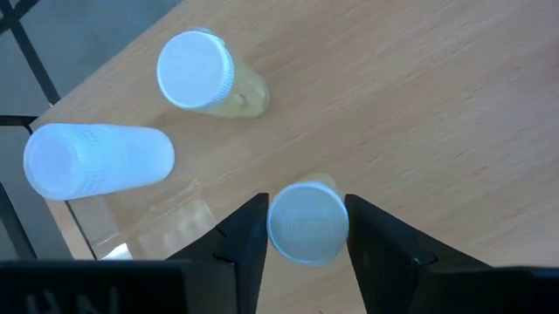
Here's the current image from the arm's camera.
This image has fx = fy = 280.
If the end effector wanted to touch the pale yellow bottle at 210,84, how should it shift along each of its own axes?
3.4 cm left / 4.7 cm up / 0.2 cm forward
